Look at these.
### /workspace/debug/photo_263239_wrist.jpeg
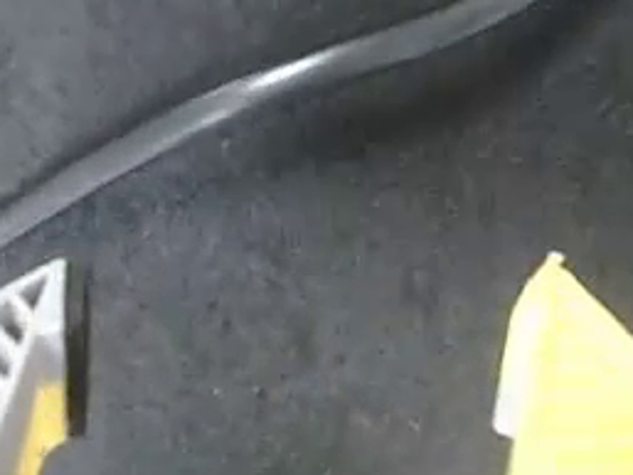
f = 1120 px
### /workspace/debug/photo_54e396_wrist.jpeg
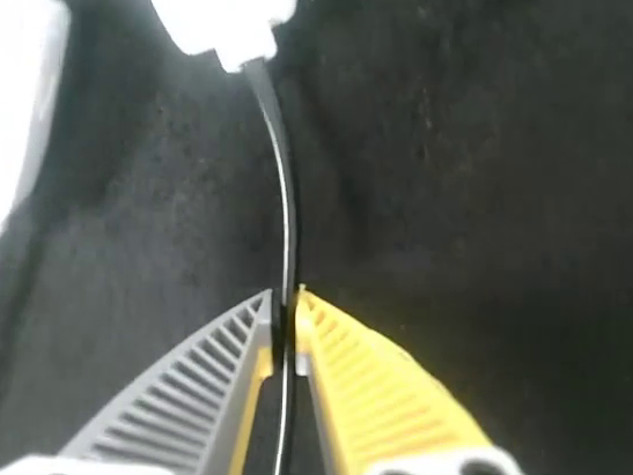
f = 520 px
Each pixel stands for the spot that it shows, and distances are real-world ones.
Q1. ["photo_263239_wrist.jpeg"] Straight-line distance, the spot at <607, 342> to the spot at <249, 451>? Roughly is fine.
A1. around 6 cm

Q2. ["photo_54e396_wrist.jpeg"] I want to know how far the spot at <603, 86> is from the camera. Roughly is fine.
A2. around 12 cm

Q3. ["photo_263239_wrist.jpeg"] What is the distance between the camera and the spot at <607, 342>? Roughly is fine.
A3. around 12 cm

